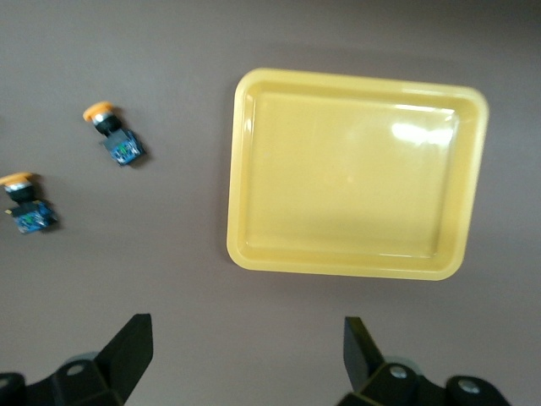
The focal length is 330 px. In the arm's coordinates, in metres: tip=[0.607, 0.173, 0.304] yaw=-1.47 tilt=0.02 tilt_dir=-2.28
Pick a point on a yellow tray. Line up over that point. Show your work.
Yellow tray: pixel (356, 169)
Where the gripper would land: (259, 217)
Offset right in the picture ≈ 0.137 m
Offset up in the picture ≈ 0.067 m
Picture right, in the arm's axes = (cos(yaw), sin(yaw)) = (cos(-1.47), sin(-1.47)) = (0.101, -0.995)
Picture up, in the arm's axes = (-sin(yaw), cos(yaw)) = (0.995, 0.101)
Move = offset right × picture right + offset up × picture up = 0.137 × (0.101, -0.995) + 0.067 × (0.995, 0.101) = (0.081, -0.130) m
New position = tip + move = (0.607, 0.173) + (0.081, -0.130) = (0.688, 0.043) m
Length of the move = √(0.081² + (-0.130)²) = 0.153 m
Lined up before the move (within 0.02 m)? 0.153 ≥ 0.02, so no
